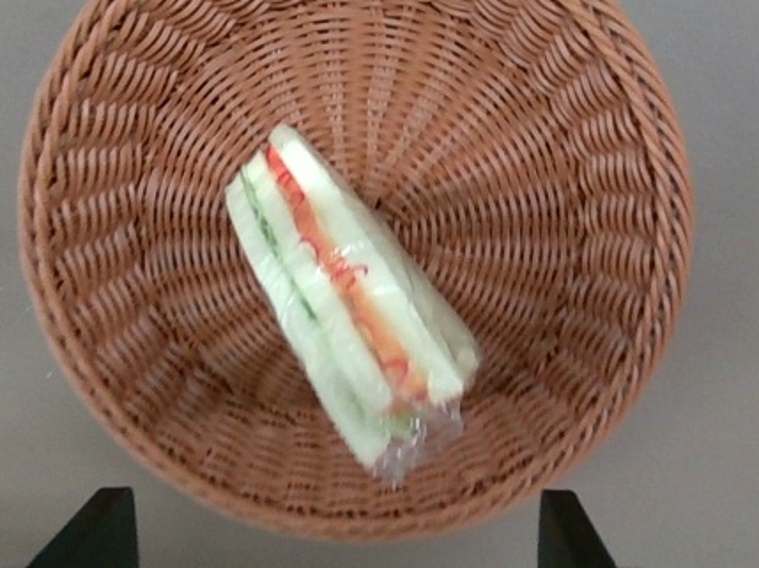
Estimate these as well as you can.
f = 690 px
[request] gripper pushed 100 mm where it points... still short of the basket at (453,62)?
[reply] yes
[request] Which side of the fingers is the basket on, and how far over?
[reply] right 41 mm
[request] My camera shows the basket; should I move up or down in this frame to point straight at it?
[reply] up
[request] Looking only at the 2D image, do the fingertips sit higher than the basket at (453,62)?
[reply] no
